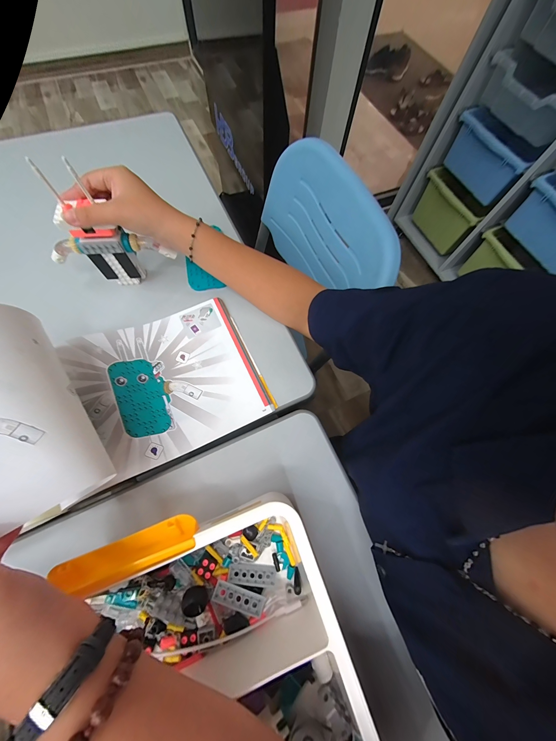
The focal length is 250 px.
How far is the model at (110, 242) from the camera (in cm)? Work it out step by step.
Endpoints: (26, 157), (175, 257)
True size ~ 22.8 cm
Size in the image = sqrt((175 - 26)**2 + (257 - 157)**2) = 179 px
Depth = focal length * true size / size in the image = 250 * 22.8 / 179 = 31.8 cm
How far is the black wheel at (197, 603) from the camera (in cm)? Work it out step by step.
Endpoints: (195, 585), (195, 617)
True size ~ 3.0 cm
Size in the image = 617 - 585 = 32 px
Depth = focal length * true size / size in the image = 250 * 3.0 / 32 = 23.4 cm
